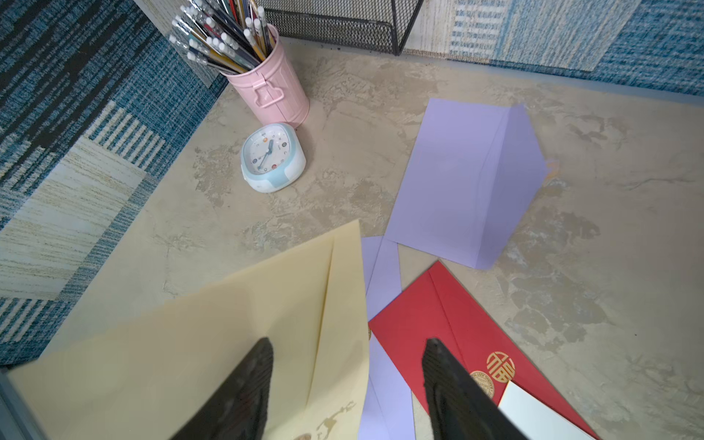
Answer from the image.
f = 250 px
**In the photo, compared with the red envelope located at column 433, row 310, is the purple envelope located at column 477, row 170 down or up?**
up

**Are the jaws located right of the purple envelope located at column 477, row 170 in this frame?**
no

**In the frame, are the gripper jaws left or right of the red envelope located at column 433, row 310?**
left

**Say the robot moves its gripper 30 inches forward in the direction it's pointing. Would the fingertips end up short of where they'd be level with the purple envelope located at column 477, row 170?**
no

